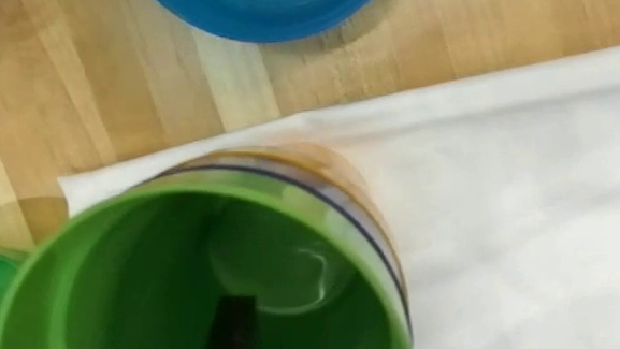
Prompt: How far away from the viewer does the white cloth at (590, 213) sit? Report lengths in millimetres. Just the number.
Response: 348

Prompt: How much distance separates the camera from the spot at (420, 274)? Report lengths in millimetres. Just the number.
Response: 360

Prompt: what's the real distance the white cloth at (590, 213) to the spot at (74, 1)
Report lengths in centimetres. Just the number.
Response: 25.3

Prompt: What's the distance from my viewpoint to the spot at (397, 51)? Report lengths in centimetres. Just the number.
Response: 35.0

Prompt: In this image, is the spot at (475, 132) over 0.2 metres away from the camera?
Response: yes

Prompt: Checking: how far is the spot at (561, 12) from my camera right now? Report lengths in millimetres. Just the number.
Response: 339

